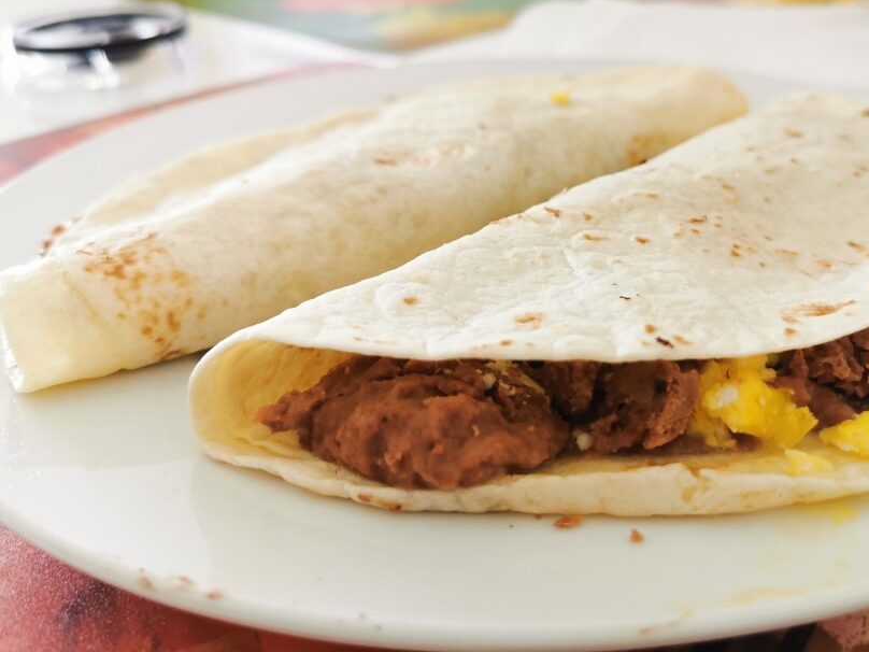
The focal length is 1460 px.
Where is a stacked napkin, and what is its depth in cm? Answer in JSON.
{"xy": [722, 44], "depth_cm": 47.5}
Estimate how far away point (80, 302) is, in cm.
29.0
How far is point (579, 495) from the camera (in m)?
0.255
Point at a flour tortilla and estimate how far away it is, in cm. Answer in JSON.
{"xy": [673, 295], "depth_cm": 27.5}
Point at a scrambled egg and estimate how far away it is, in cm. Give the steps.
Pixel: (746, 406)
Opposite edges: (700, 390), (813, 427)
Size in the image = √((813 - 700)² + (427 - 390)²) = 119 px
Physical size ≈ 2.2 cm
Distance = focal length · physical size / size in the image = 1460 · 2.2 / 119 = 27.0 cm
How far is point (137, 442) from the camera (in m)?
0.268
